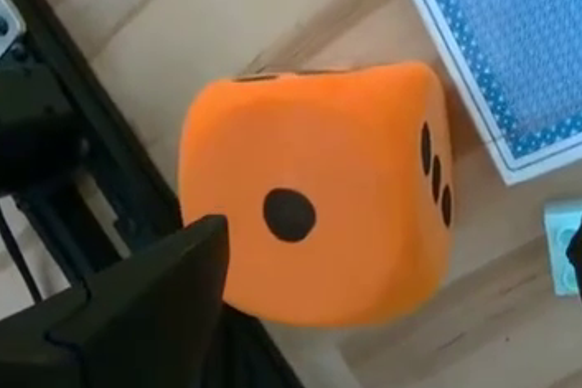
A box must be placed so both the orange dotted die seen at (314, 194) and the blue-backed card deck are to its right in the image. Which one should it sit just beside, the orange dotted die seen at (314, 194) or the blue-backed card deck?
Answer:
the orange dotted die
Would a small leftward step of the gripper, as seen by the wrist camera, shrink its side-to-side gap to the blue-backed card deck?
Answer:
no
